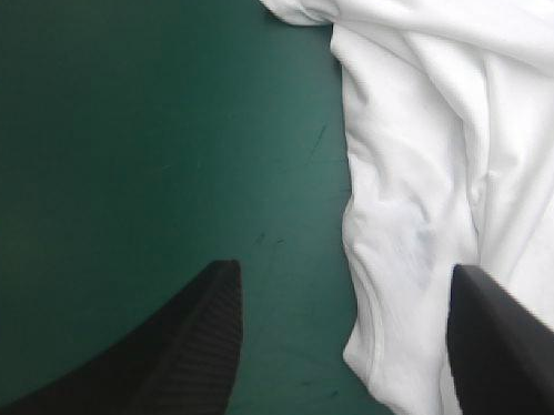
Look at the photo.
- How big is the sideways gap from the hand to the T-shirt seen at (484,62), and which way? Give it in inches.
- 3.8 inches right
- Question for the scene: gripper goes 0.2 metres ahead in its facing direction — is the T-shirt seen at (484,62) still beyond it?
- Yep
